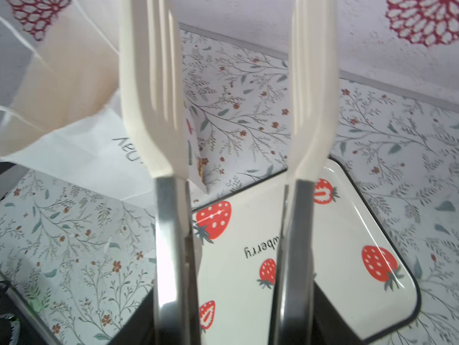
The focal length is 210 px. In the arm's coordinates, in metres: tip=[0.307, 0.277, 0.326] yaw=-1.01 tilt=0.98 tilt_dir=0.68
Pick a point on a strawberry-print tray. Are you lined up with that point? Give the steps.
Strawberry-print tray: at (365, 279)
Spot straight below the gripper: (265, 273)
Error right in the picture ≈ 0.158 m
Error up in the picture ≈ -0.011 m
Picture right, in the arm's axes = (cos(yaw), sin(yaw)) = (cos(-1.01), sin(-1.01)) = (0.532, -0.847)
Picture up, in the arm's axes = (-sin(yaw), cos(yaw)) = (0.847, 0.532)
Move = error right * picture right + error up * picture up = 0.158 * (0.532, -0.847) + (-0.011) * (0.847, 0.532) = (0.075, -0.140) m
New position = tip + move = (0.307, 0.277) + (0.075, -0.140) = (0.382, 0.137) m
Distance to move = sqrt(0.075^2 + (-0.140)^2) = 0.159 m
Lined up (within 0.02 m)? 0.159 >= 0.02, so no
